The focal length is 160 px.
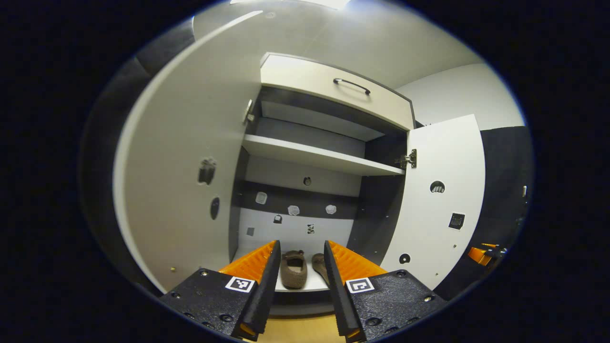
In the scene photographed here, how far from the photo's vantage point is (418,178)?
357 millimetres

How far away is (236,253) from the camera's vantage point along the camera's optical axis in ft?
1.524

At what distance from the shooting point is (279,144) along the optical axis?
0.337 metres

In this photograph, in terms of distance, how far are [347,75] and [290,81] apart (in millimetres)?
187

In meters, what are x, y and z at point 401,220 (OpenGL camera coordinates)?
(0.292, -0.163, -0.379)

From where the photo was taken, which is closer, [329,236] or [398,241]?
[398,241]

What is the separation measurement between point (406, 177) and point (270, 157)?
0.457 metres

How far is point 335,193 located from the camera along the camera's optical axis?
622 millimetres

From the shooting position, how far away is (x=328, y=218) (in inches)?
24.12

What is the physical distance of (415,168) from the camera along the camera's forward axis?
37.2 centimetres

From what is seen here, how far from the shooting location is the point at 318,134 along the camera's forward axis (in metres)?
0.596

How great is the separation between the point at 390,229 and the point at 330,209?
10.60 inches

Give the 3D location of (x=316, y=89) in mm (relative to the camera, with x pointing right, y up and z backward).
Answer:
(29, 247, -339)

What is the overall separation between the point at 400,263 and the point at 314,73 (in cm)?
67.2

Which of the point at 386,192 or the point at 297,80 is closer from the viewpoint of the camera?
the point at 297,80

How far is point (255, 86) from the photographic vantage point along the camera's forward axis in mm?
267

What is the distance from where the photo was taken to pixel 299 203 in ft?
1.929

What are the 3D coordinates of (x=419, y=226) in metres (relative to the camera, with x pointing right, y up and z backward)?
(0.313, -0.165, -0.312)

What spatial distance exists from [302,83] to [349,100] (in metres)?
0.136

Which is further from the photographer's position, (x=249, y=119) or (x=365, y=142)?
(x=365, y=142)

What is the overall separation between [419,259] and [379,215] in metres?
0.248
